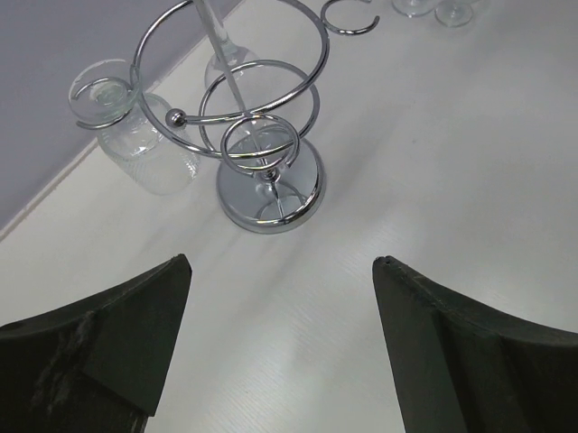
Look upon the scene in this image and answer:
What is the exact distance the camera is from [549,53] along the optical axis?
506 mm

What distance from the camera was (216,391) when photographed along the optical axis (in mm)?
397

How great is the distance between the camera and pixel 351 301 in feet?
1.366

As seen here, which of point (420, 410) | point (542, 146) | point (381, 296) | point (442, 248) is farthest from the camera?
point (542, 146)

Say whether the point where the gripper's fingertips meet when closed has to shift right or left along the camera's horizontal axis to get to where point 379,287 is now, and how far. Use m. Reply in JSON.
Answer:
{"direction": "right", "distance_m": 0.041}

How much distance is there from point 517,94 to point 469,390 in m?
0.544

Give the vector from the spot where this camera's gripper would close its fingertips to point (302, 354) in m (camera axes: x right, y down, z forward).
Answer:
(0.020, 0.133, 0.252)

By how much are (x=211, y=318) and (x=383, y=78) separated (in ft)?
1.362

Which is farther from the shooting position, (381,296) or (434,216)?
(434,216)

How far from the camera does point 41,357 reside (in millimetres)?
62

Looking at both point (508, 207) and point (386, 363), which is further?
point (508, 207)

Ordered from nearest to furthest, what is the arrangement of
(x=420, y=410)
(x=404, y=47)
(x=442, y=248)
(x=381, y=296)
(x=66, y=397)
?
(x=66, y=397)
(x=420, y=410)
(x=381, y=296)
(x=442, y=248)
(x=404, y=47)

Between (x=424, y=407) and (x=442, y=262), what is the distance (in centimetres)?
35.6

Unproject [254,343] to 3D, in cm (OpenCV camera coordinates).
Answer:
(-4.3, 14.3, 41.1)

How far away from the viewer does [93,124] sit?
0.247 meters

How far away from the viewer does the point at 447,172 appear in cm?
46.0

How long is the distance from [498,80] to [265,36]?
1.184ft

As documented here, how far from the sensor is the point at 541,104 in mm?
480

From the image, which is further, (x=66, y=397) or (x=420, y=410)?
(x=420, y=410)

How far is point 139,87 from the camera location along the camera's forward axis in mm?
259

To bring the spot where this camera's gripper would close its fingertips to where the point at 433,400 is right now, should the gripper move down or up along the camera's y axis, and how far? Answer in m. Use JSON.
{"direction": "down", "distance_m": 0.028}

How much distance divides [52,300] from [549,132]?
690 millimetres

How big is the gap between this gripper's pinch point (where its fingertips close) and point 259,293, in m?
0.292

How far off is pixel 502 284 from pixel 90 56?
594 millimetres

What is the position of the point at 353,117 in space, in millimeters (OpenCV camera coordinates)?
(89, -147, 503)

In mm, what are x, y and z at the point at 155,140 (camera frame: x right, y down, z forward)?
(-111, -66, 288)

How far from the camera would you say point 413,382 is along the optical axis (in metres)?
0.105
